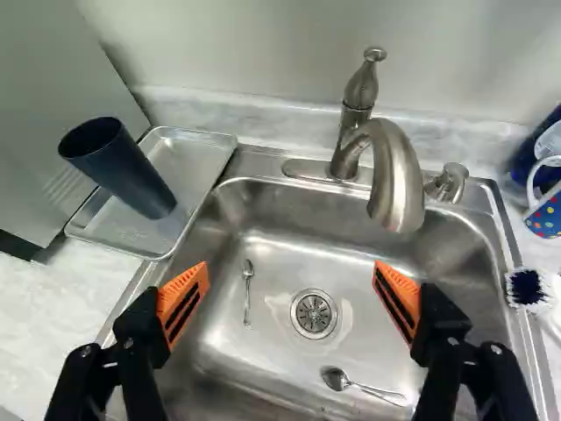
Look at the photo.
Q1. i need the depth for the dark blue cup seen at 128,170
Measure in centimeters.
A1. Roughly 31.3 cm

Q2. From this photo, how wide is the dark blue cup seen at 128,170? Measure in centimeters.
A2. Roughly 8.1 cm

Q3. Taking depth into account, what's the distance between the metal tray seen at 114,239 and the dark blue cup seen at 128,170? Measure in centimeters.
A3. Roughly 16.1 cm

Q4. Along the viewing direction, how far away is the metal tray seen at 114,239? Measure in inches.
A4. Roughly 15.4 in

